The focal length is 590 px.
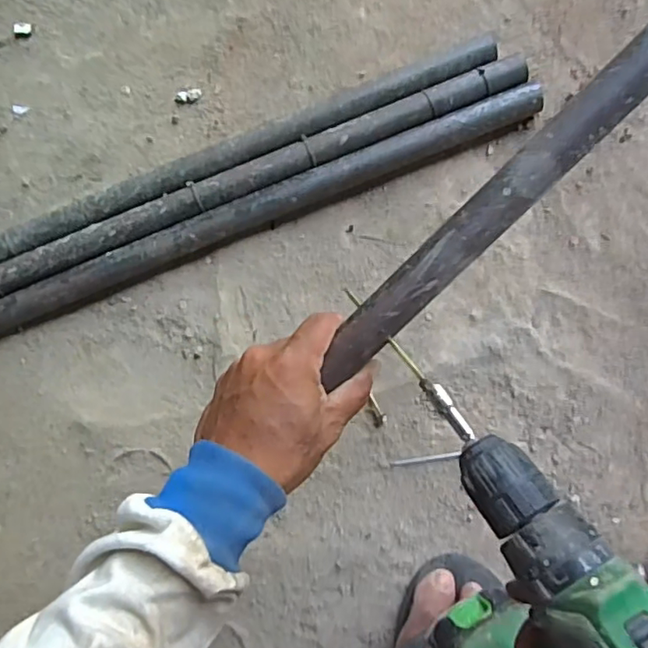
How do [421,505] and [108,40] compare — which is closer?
[421,505]

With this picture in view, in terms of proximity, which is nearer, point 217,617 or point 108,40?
point 217,617

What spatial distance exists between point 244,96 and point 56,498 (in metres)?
0.447

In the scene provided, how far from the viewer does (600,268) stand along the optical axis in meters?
0.564

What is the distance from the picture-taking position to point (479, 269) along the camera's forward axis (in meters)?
0.575

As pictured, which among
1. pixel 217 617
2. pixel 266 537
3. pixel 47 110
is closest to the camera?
pixel 217 617

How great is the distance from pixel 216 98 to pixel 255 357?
36.3cm

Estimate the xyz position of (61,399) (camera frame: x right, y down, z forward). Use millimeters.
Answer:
(-261, 76, 579)

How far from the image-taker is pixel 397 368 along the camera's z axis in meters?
0.564

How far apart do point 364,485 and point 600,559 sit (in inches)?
11.89

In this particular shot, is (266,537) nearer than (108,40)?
Yes

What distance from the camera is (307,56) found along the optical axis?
607mm

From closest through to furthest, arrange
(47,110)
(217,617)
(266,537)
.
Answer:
(217,617)
(266,537)
(47,110)

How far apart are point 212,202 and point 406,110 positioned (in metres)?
0.207

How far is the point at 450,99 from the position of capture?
0.564 m

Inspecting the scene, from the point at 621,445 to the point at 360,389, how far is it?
304 mm

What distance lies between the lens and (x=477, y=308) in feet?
1.873

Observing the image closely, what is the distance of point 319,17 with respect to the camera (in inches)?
23.96

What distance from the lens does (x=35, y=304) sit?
0.568 metres

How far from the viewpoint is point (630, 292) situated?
22.02 inches

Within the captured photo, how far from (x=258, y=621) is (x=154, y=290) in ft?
1.101

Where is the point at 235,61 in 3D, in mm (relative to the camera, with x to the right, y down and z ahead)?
(-93, -274, 612)

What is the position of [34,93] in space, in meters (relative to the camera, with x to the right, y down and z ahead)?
(-0.308, -0.245, 0.617)
